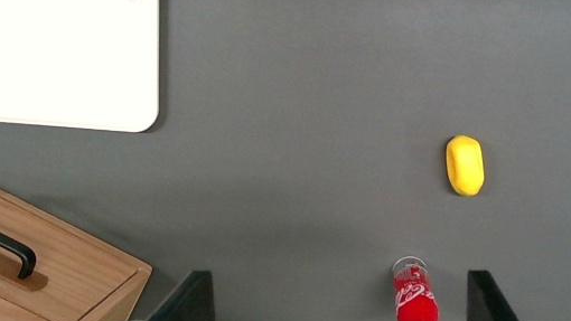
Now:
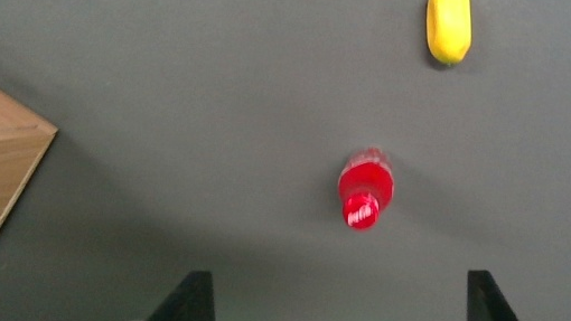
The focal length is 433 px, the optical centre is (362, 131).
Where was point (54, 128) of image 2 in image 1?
[149, 267]
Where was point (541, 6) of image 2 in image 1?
[536, 139]
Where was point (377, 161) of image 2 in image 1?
[423, 289]
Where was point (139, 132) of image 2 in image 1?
[220, 263]
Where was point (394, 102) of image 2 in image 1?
[425, 222]
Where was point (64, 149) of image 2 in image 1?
[158, 281]
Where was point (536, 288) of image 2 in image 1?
out of view
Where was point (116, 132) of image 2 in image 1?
[201, 264]
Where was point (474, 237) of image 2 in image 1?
hidden
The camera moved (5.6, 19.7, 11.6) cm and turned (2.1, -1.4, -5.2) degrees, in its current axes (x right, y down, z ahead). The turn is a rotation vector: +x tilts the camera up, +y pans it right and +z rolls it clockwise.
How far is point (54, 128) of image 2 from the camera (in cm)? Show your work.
In image 1: (149, 267)
Lens distortion: small
With the camera's turn undone = (149, 267) rotated by (-2.1, 1.4, 5.2) degrees = (148, 263)
Parallax in y = 263 - 128 = 135 px
Pixels from centre = 263 - 131 = 132 px
Depth = (focal length * move down - pixels from centre * move ahead) / parallax = (433 * 19.7 - 132 * 11.6) / 135 = (8530.1 - 1531.2) / 135 = 6998.9 / 135 = 51.8 cm
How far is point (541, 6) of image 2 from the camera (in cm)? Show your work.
In image 1: (536, 139)
Lens distortion: small
With the camera's turn undone = (536, 139) rotated by (-2.1, 1.4, 5.2) degrees = (547, 171)
Parallax in y = 171 - 6 = 165 px
Pixels from centre = 171 - 131 = 40 px
Depth = (focal length * move down - pixels from centre * move ahead) / parallax = (433 * 19.7 - 40 * 11.6) / 165 = (8530.1 - 464) / 165 = 8066.1 / 165 = 48.9 cm
